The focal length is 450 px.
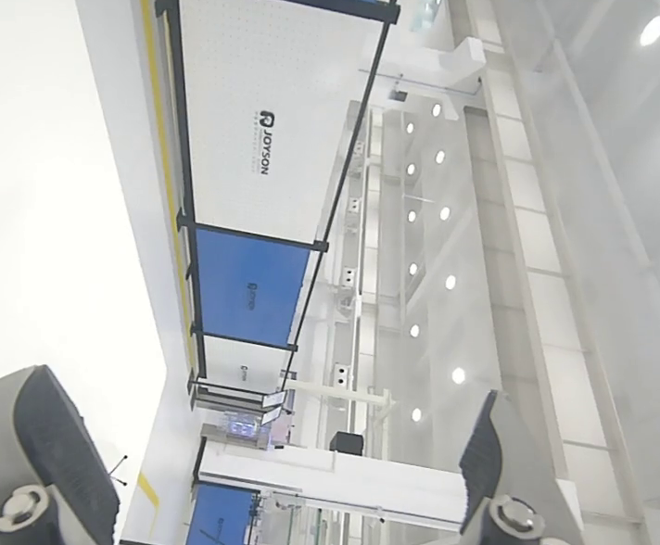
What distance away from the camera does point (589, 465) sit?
141.96 inches

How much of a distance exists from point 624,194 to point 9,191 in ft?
16.262

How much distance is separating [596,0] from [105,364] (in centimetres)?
604.0

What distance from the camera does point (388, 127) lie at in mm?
7453

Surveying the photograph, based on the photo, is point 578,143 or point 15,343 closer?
point 15,343

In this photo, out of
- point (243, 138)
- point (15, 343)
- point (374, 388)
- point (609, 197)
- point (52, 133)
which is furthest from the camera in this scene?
point (374, 388)

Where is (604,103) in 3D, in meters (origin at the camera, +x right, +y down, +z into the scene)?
(2.568, -1.520, 4.787)

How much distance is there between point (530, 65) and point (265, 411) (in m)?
5.203

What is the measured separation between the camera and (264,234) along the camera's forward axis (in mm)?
2954

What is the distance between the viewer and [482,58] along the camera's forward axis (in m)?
5.944

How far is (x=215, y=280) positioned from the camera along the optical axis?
127.21 inches

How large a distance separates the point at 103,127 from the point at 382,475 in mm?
4174

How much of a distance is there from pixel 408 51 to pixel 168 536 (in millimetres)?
6157

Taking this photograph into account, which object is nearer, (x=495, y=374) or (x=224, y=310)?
(x=224, y=310)

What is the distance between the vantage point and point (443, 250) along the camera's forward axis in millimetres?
6025

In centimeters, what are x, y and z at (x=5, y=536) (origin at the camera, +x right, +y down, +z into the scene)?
(-5.5, 4.4, 5.6)

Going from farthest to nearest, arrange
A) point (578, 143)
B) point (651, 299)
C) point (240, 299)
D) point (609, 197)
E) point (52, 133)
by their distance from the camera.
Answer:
point (578, 143)
point (609, 197)
point (651, 299)
point (240, 299)
point (52, 133)

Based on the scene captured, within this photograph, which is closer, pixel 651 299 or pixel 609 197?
pixel 651 299

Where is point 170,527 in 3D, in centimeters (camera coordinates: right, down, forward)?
(-148.2, 235.6, 329.8)

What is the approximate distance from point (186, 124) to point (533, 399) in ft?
13.203

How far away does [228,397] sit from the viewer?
3976 mm

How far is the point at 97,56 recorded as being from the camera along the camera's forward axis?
5.550ft

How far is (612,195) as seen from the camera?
4.435 metres
